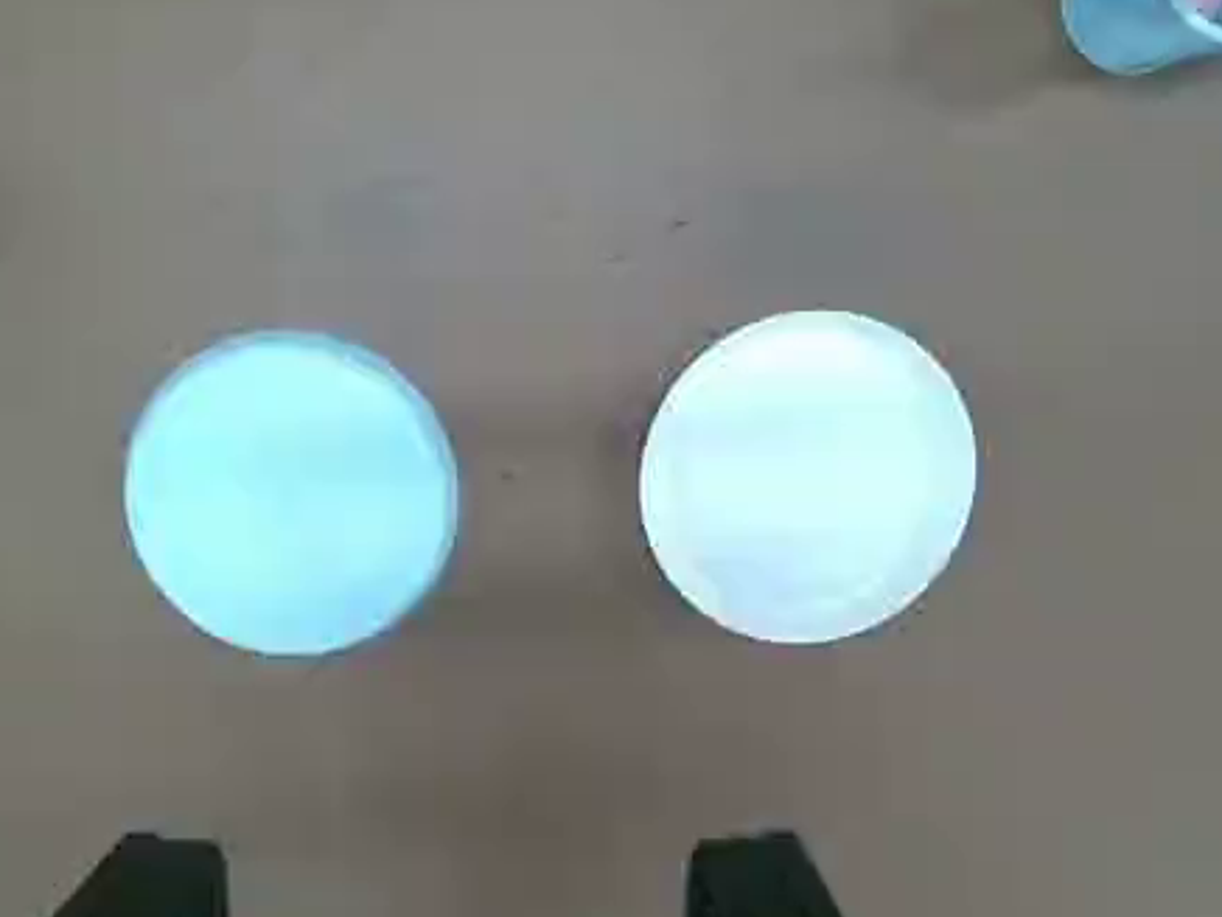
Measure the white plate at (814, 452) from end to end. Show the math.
True size ≈ 18.0 cm
Edges: (640, 478), (973, 478)
Size in the image = 973 - 640 = 333 px
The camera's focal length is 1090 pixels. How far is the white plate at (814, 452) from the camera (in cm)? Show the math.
Distance from the camera = focal length * true size / size in the image = 1090 * 18.0 / 333 = 58.9 cm
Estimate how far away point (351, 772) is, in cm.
63.8
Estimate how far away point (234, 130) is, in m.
0.554
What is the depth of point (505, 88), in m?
0.554
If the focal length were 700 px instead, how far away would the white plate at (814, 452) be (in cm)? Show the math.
Distance from the camera = focal length * true size / size in the image = 700 * 18.0 / 333 = 37.8 cm
